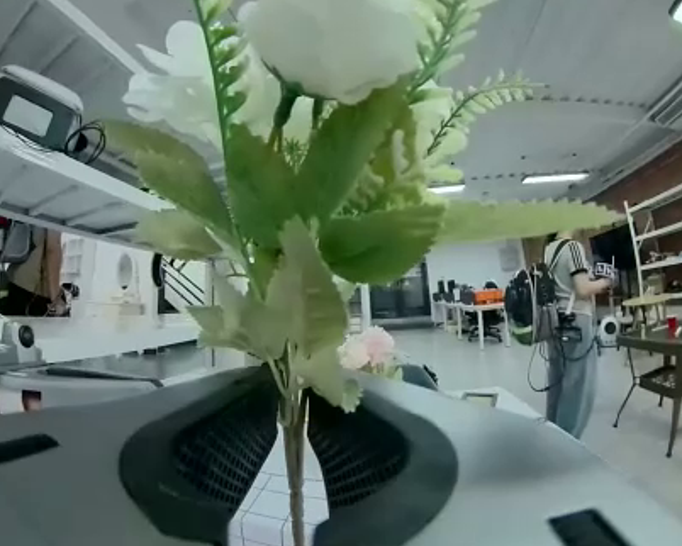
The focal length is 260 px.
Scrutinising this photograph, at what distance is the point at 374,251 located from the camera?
3.68 inches

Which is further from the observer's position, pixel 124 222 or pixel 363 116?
pixel 124 222

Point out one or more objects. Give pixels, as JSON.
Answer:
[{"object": "thin green stem", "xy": [292, 480]}]

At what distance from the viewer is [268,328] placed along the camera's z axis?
0.087 metres

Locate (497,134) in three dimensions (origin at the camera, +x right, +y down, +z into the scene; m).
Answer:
(1.958, -1.583, 2.653)

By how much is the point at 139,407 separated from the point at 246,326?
4.5cm

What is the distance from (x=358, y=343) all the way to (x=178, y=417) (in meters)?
0.471

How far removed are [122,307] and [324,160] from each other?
4.299m

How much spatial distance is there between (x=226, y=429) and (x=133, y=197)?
85.1 centimetres

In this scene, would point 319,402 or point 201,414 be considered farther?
point 319,402

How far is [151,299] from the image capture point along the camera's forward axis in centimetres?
315.3

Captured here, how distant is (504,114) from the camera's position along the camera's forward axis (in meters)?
2.265

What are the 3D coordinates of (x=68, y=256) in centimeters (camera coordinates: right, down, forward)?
(-490.3, -12.6, 307.2)

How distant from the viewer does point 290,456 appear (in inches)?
3.96

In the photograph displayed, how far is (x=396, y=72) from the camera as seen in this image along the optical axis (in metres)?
0.071

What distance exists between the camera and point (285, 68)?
0.071m

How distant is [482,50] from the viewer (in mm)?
1551
